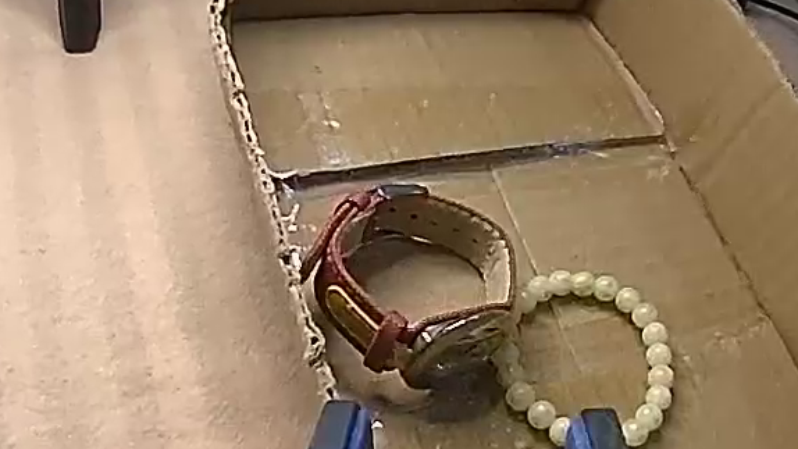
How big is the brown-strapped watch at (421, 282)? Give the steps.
Physical size ≈ 6.0 cm
Edges: (347, 194), (486, 359)
Apparent size = √((486 - 347)² + (359 - 194)²) = 216 px
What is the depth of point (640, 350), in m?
0.256
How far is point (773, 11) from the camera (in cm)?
42.6
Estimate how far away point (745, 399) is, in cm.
25.3
